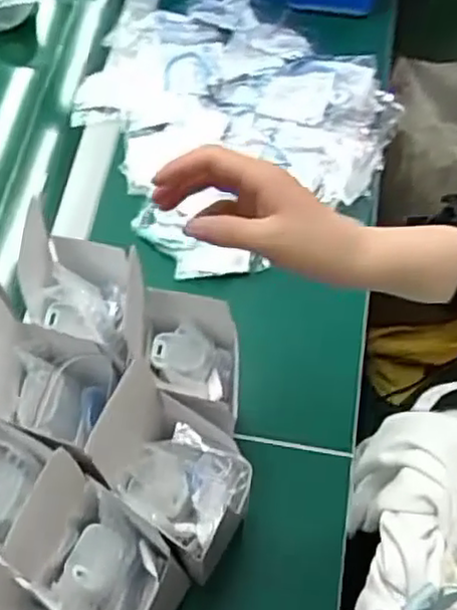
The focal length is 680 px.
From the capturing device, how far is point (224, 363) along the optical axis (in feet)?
1.686

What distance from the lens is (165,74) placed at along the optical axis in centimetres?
83.9

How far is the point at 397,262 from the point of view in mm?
428

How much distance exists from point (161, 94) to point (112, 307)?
0.395 m

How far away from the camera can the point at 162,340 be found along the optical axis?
500mm

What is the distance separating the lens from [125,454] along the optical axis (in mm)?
426

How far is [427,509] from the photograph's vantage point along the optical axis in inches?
17.30

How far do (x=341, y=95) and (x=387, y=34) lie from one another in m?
0.140

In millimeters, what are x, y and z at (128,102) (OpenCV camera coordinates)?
(-122, -234, 820)

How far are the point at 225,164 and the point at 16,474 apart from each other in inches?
9.43

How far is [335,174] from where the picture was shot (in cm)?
75.7

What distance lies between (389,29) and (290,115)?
20.1 cm

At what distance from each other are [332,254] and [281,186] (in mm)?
51

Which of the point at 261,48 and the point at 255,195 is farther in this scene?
the point at 261,48

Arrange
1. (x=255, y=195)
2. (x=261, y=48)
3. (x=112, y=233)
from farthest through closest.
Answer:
(x=261, y=48) → (x=112, y=233) → (x=255, y=195)

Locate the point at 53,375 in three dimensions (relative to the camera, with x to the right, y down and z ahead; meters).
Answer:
(-0.126, 0.051, 0.474)

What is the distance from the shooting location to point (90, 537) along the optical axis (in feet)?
1.396

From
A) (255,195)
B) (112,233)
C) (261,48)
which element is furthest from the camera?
(261,48)

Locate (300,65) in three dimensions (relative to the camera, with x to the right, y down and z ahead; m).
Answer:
(0.077, -0.268, 0.828)

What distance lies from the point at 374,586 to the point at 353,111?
1.739ft

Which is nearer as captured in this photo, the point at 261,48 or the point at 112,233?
the point at 112,233

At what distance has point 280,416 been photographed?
0.765 m
